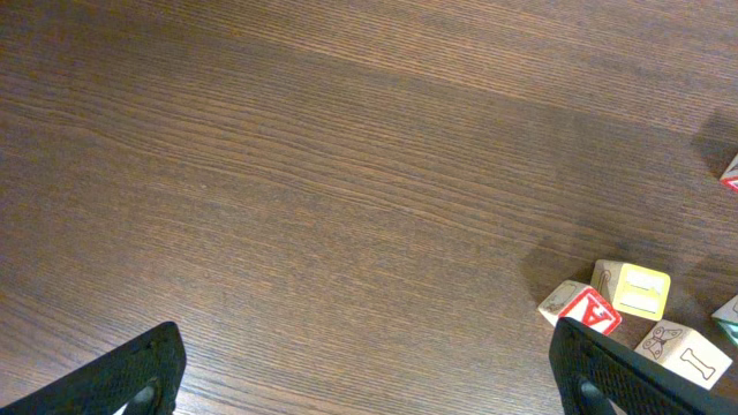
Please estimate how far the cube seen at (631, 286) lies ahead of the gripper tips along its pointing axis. ~11.7 centimetres
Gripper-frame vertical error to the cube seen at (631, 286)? down 7.4 centimetres
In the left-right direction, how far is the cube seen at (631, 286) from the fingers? right 16.4 centimetres
